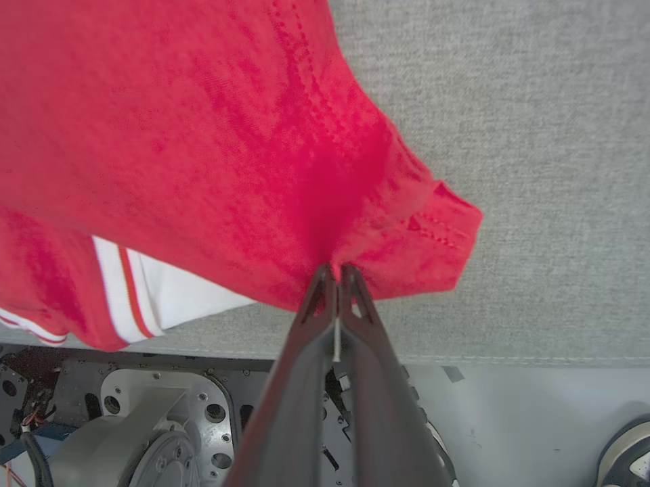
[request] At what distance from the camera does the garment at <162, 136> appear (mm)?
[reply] approximately 107 mm
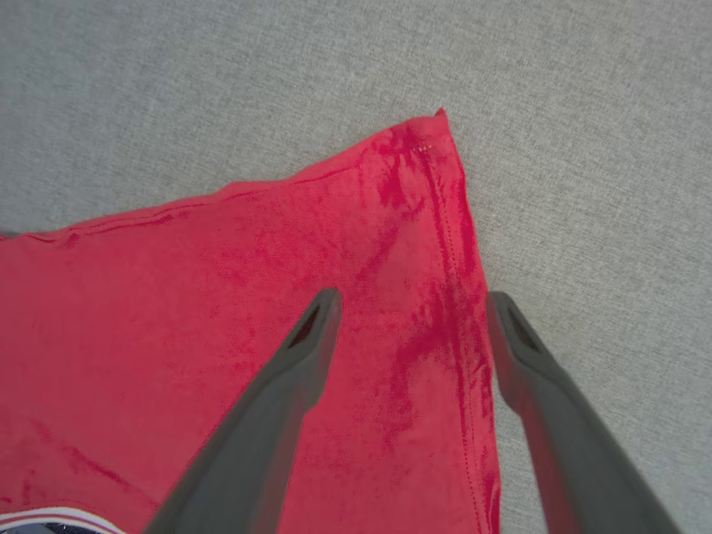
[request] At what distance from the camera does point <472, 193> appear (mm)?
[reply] approximately 162 mm
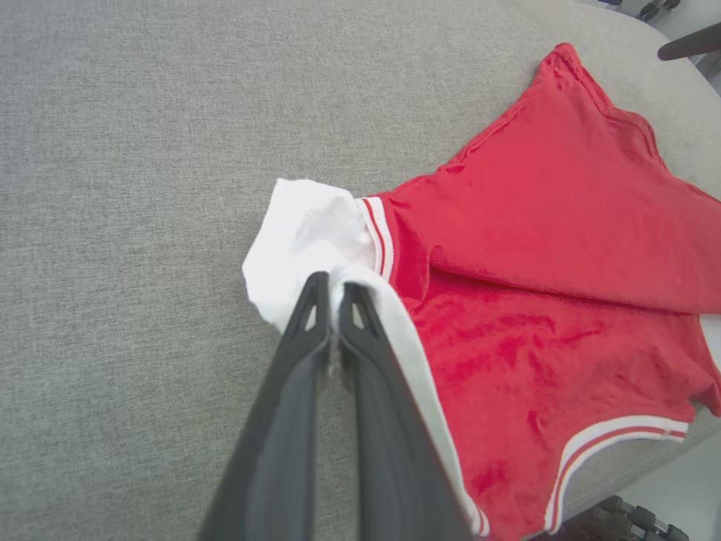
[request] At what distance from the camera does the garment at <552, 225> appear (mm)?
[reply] approximately 256 mm
